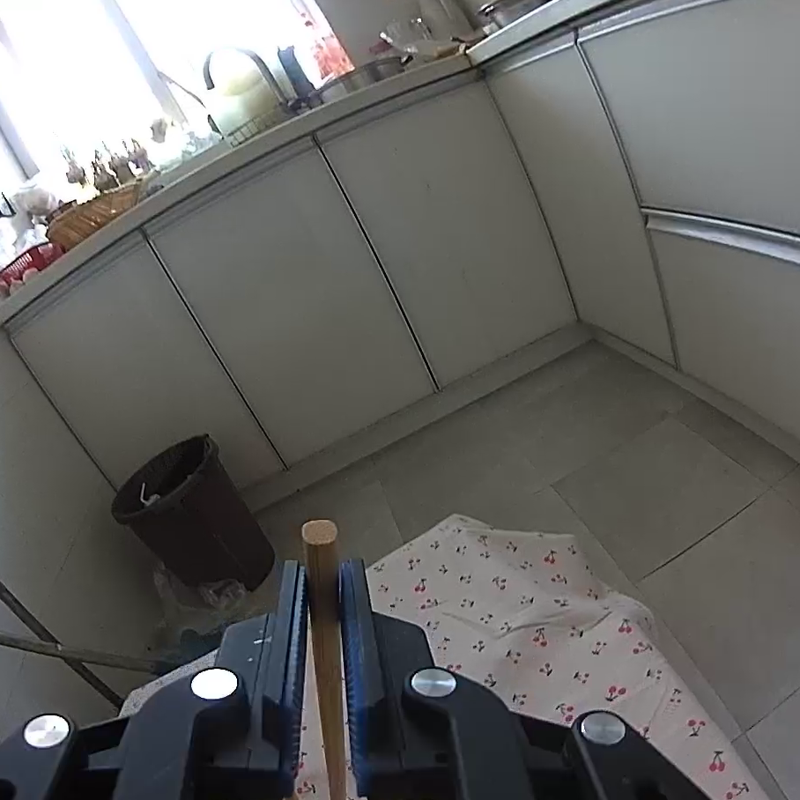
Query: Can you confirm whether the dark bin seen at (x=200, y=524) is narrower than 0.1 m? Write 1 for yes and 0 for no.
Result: 0
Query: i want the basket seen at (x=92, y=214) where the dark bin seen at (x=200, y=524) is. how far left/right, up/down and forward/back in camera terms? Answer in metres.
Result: right: 0.291; down: 0.679; back: 0.063
